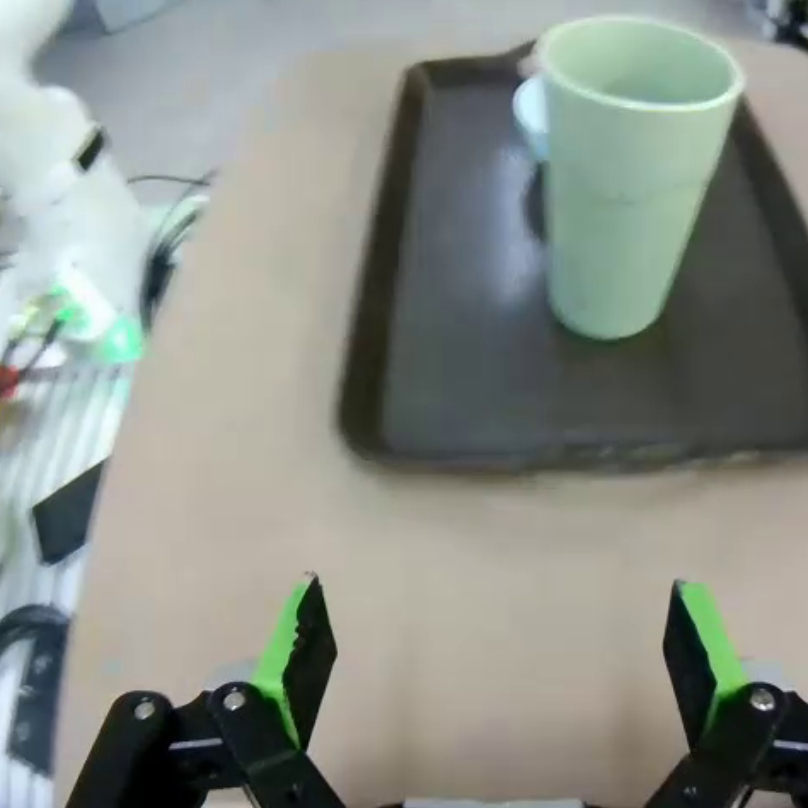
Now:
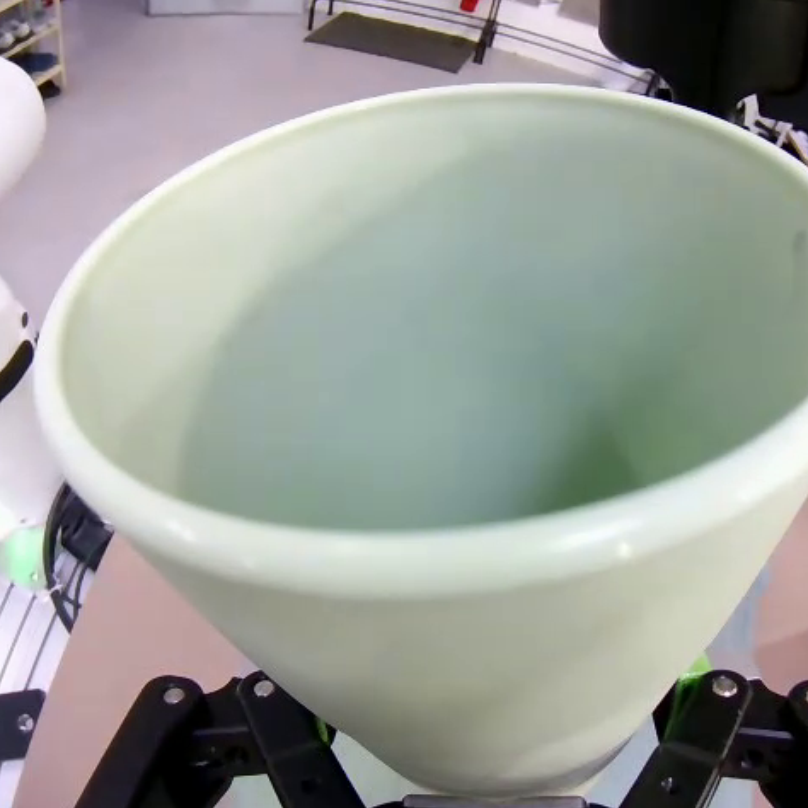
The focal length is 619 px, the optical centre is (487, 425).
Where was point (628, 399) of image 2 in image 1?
out of view
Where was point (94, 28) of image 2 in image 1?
[61, 63]
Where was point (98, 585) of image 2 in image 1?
[188, 250]
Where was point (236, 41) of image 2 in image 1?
[198, 19]
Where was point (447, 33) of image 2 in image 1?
out of view
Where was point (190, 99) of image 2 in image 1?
[176, 77]
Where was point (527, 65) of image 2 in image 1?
out of view
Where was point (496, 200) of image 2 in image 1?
out of view
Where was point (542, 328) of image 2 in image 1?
out of view
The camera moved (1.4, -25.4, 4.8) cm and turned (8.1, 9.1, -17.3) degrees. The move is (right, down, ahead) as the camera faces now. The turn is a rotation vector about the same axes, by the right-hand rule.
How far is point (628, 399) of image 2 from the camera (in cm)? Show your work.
In image 1: out of view, so can't triangulate
Depth: about 12.0 cm
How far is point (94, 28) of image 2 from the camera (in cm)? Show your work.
In image 1: (61, 63)
Lens distortion: too large to triangulate
Depth: about 258.3 cm
